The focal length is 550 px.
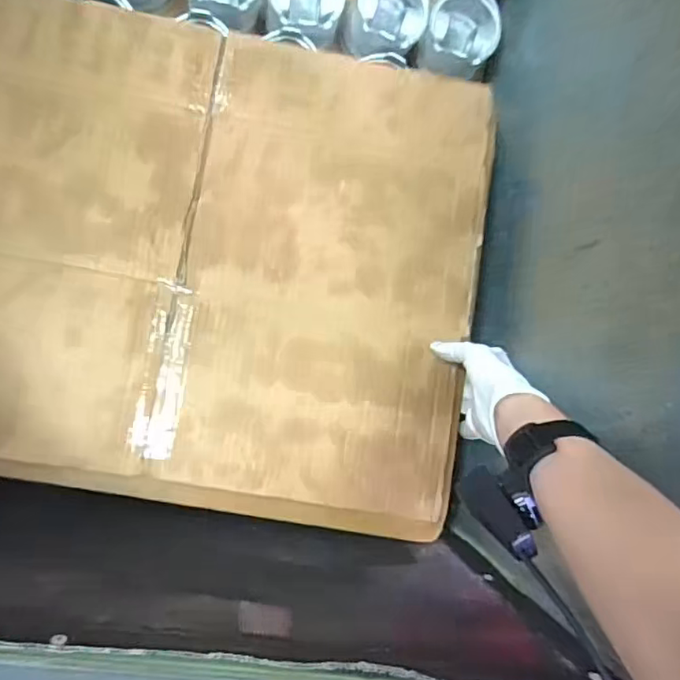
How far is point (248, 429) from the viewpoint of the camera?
55.8 cm

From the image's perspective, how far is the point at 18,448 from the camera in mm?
517

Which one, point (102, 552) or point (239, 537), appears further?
point (239, 537)

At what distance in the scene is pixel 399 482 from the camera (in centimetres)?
57.3

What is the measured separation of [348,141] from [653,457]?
17.09 inches

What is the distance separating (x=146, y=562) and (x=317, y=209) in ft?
1.305

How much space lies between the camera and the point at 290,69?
62.9 cm

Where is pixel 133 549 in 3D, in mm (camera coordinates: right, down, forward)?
(-191, 194, 489)

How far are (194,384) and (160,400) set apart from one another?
3.8cm

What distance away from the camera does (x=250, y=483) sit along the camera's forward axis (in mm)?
549

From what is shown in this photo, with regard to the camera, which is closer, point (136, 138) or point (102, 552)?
point (102, 552)

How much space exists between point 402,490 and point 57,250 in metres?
0.429

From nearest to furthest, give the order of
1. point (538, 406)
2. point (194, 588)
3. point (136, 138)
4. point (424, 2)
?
1. point (538, 406)
2. point (194, 588)
3. point (136, 138)
4. point (424, 2)

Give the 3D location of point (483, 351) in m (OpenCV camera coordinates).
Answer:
(0.128, 0.011, 0.511)

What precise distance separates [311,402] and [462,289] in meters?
0.205

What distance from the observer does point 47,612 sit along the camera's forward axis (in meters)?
0.417

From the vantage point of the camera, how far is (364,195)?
0.619 metres

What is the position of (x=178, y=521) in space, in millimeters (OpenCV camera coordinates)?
(-158, 177, 522)

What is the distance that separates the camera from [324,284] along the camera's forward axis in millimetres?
597

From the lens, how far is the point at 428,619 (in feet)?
1.346

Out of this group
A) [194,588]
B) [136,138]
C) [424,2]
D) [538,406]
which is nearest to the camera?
[538,406]

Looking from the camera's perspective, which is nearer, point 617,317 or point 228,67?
point 617,317

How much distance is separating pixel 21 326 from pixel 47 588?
0.249 metres
